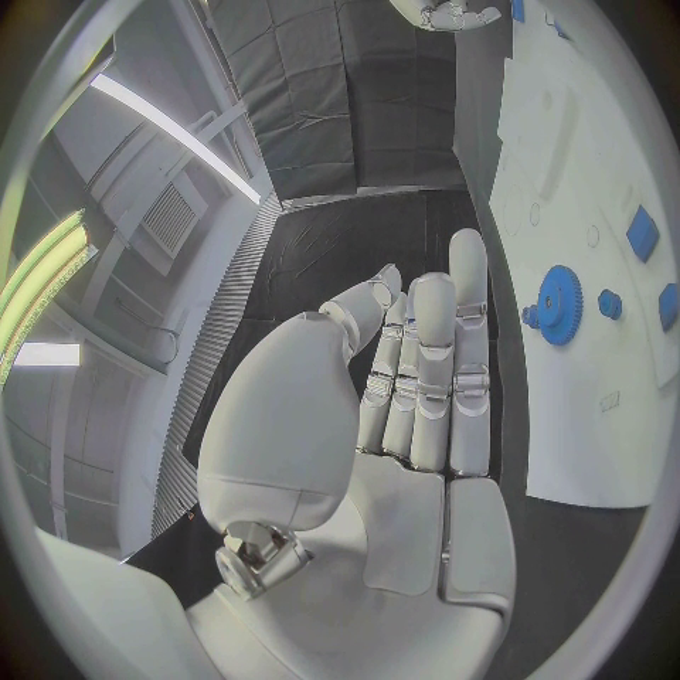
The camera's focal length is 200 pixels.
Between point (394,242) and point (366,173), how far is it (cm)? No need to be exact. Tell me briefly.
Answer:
roughly 48 cm
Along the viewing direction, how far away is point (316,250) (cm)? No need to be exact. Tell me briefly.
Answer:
Depth: 118 cm.
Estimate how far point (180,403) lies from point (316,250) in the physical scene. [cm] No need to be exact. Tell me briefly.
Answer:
Roughly 149 cm in a straight line.
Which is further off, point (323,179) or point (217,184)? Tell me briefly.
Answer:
Point (217,184).
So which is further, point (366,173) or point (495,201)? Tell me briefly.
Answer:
Point (366,173) is further.
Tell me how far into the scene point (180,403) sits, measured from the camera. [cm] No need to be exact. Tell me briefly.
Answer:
Estimated at 125 cm.
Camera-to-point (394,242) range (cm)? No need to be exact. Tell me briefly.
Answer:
Approximately 95 cm.
